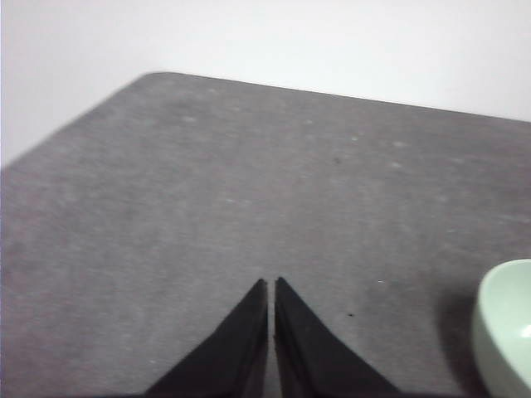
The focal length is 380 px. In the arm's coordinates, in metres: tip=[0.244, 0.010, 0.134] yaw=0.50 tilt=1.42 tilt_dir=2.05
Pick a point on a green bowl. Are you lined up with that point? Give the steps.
Green bowl: at (502, 313)
Going straight down, the gripper lands: below the picture
Error right in the picture: about 0.161 m
Error up in the picture: about 0.088 m
Picture right, in the arm's axes = (cos(yaw), sin(yaw)) = (cos(0.50), sin(0.50)) = (0.878, 0.479)
Picture up, in the arm's axes = (-sin(yaw), cos(yaw)) = (-0.479, 0.878)
Move = error right * picture right + error up * picture up = 0.161 * (0.878, 0.479) + 0.088 * (-0.479, 0.878) = (0.099, 0.154) m
New position = tip + move = (0.244, 0.010) + (0.099, 0.154) = (0.343, 0.164) m
Length of the move = sqrt(0.099^2 + 0.154^2) = 0.183 m
Lined up (within 0.02 m)? 0.183 >= 0.02, so no
